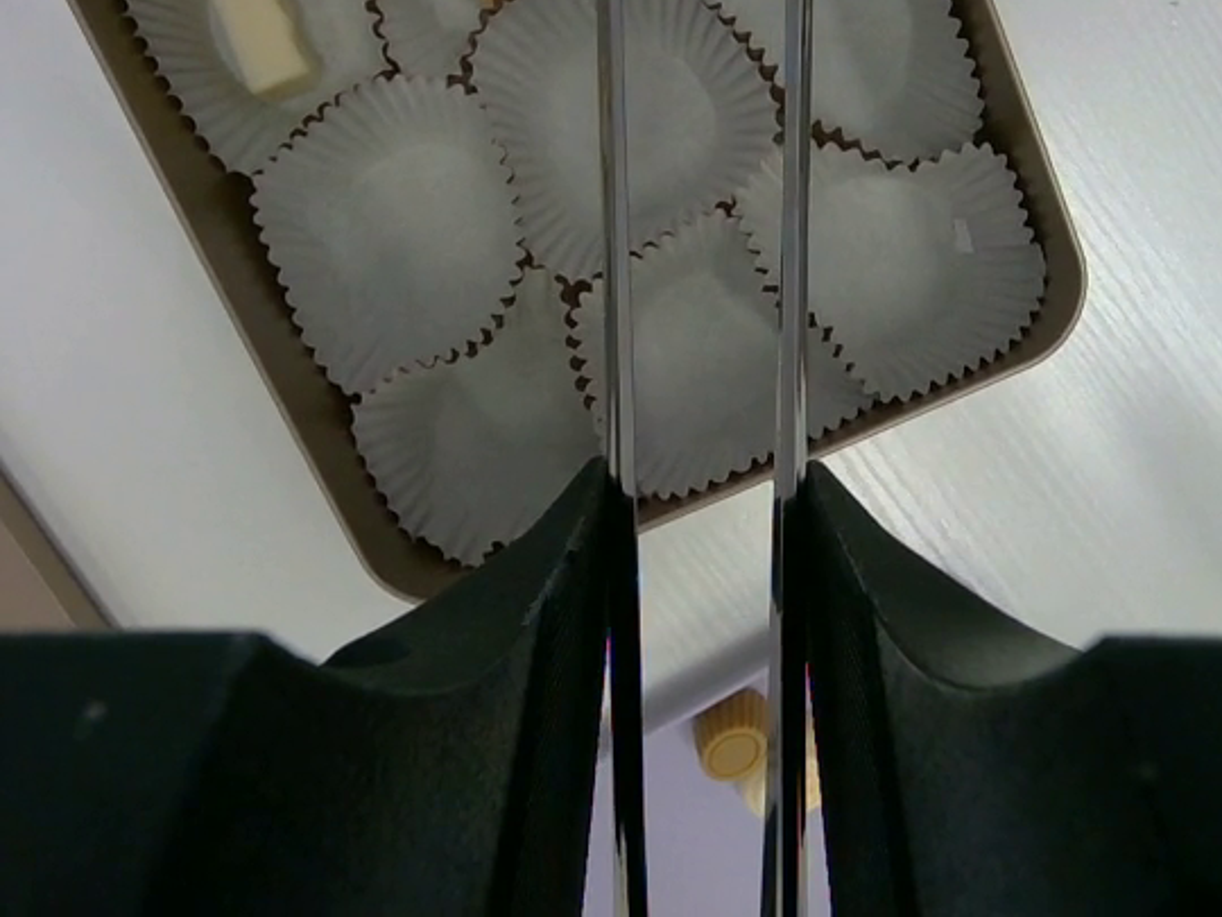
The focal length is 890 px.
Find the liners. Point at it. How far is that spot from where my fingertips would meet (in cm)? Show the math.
Where the fingertips would meet: pixel (706, 487), depth ≈ 14.9 cm
Liners: pixel (374, 227), depth ≈ 23.9 cm
Forward = object depth - fingertip depth = 23.9 - 14.9 = 9.0 cm
Right of the fingertips ≈ -9.2 cm
Down from the fingertips ≈ -5.9 cm
Straight-line distance = sqrt(forward^2 + right^2 + down^2) = sqrt(9.0^2 + (-9.2)^2 + (-5.9)^2) = 14.2 cm
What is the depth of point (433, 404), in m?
0.251
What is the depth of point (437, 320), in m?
0.239
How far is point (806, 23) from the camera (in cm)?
22.6
